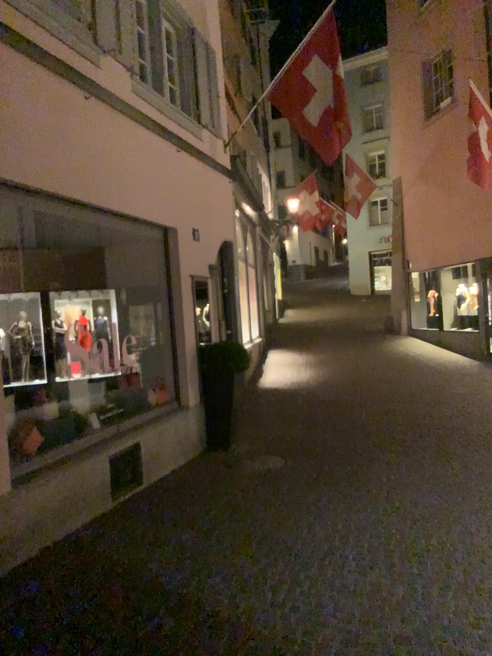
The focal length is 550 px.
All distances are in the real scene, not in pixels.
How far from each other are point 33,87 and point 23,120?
0.31 meters

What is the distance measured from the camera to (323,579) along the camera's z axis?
11.7 feet

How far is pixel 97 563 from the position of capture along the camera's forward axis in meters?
3.71

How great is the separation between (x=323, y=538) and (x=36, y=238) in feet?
11.1

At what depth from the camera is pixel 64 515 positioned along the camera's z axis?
423 centimetres

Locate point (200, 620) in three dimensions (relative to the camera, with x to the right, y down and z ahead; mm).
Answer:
(-251, 1667, 3061)

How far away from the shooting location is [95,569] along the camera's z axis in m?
3.64

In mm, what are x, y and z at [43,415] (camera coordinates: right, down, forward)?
(-1677, 785, 4578)

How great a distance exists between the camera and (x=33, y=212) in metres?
4.39

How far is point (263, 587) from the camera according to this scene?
11.3ft

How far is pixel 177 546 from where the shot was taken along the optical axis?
4016 millimetres

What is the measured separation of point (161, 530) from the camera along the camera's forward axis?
14.0 feet

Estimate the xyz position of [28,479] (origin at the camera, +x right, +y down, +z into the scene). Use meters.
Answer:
(-1.54, 1.12, 3.90)

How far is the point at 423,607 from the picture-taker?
10.8 feet
